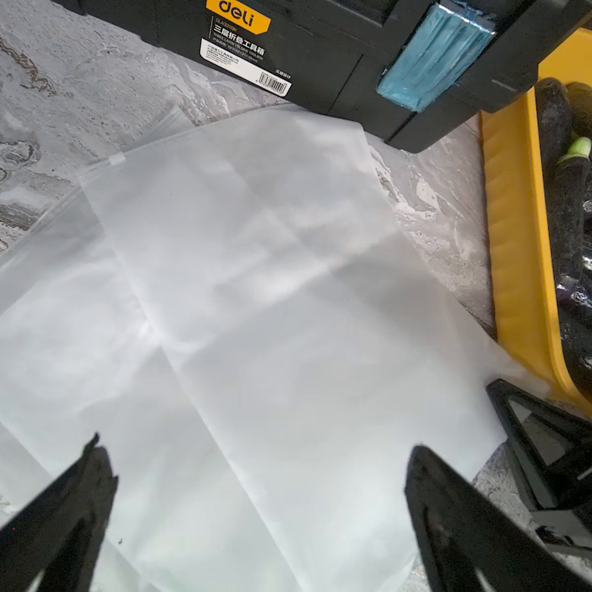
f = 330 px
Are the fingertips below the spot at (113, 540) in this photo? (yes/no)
No
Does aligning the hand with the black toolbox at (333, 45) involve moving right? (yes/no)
Yes
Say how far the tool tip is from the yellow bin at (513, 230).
33 cm
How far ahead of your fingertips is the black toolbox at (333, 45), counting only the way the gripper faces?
23 cm
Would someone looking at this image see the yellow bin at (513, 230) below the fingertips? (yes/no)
No
